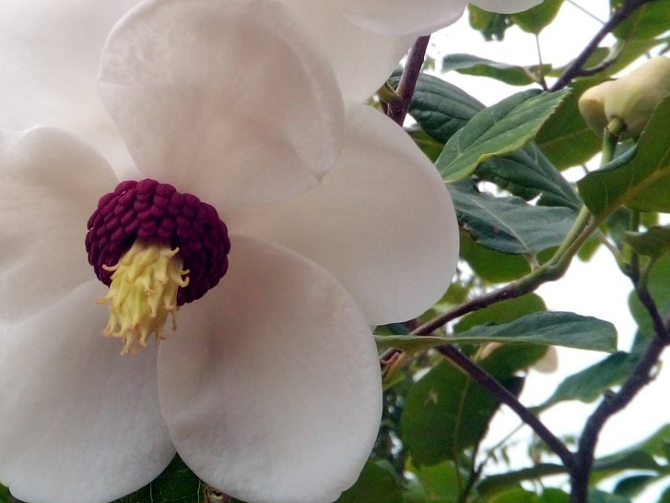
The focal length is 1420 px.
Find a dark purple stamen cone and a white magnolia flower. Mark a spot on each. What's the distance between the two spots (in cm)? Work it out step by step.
Dark purple stamen cone: pixel (162, 229), depth ≈ 23.0 cm
White magnolia flower: pixel (169, 216), depth ≈ 23.2 cm
Gap across the image ≈ 0.2 cm
Depth gap = 23.2 - 23.0 = 0.2 cm
Total distance = √(gap across the image² + depth gap²) = √(0.2² + 0.2²) = 0.3 cm
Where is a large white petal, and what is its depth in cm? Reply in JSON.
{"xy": [272, 381], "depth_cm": 23.7}
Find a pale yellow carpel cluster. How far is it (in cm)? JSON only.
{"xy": [143, 293], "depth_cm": 22.2}
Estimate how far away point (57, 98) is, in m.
0.24
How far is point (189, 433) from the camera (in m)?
0.23
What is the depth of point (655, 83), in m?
0.29
